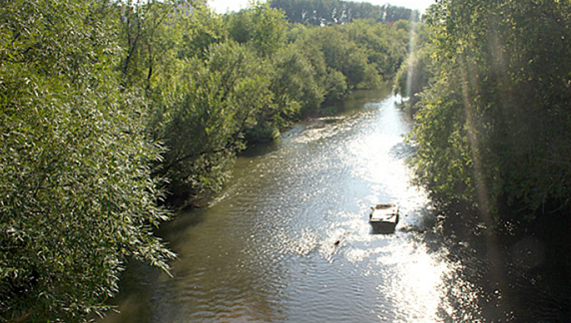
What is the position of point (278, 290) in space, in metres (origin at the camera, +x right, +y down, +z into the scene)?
(-0.25, 4.32, 14.33)

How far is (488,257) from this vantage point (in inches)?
590

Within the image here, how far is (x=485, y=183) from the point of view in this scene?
1349 centimetres

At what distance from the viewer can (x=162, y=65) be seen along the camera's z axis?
26.6m

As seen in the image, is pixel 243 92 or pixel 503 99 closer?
pixel 503 99

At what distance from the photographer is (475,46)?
1412 centimetres

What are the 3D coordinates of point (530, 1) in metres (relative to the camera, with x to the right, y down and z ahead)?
(6.75, -4.42, 11.82)

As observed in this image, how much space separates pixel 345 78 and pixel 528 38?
53678 mm

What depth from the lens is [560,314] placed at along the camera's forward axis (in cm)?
1155

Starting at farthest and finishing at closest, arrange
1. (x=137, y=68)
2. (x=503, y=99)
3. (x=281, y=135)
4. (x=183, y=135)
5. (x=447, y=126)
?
1. (x=281, y=135)
2. (x=137, y=68)
3. (x=183, y=135)
4. (x=447, y=126)
5. (x=503, y=99)

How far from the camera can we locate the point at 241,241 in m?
18.1

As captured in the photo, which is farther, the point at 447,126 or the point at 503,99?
the point at 447,126

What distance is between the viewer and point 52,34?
1104 centimetres

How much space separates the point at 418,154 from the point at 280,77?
2435 centimetres

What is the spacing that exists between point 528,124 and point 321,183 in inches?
529

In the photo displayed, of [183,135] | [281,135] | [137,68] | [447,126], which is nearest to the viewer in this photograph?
[447,126]

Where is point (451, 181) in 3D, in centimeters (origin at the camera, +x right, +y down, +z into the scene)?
(611, 75, 1574)

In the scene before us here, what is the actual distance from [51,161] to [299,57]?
124 ft

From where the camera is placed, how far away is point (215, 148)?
22318 millimetres

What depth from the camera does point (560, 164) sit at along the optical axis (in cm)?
1168

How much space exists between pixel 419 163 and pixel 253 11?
43160 mm

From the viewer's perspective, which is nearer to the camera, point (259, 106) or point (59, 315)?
point (59, 315)

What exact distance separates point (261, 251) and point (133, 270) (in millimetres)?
4885
